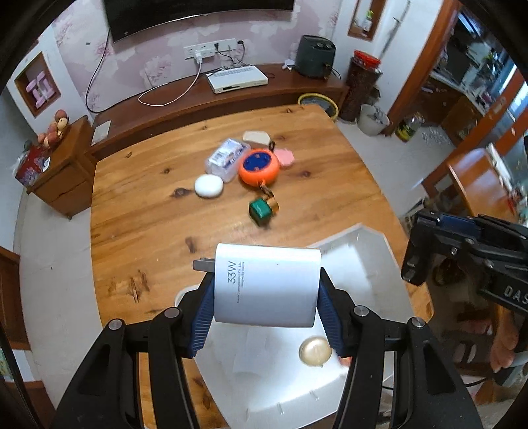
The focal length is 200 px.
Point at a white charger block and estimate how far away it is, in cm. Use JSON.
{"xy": [263, 286], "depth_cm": 10.0}
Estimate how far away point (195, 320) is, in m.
0.074
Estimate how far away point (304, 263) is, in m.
0.101
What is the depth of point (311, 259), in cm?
10.1
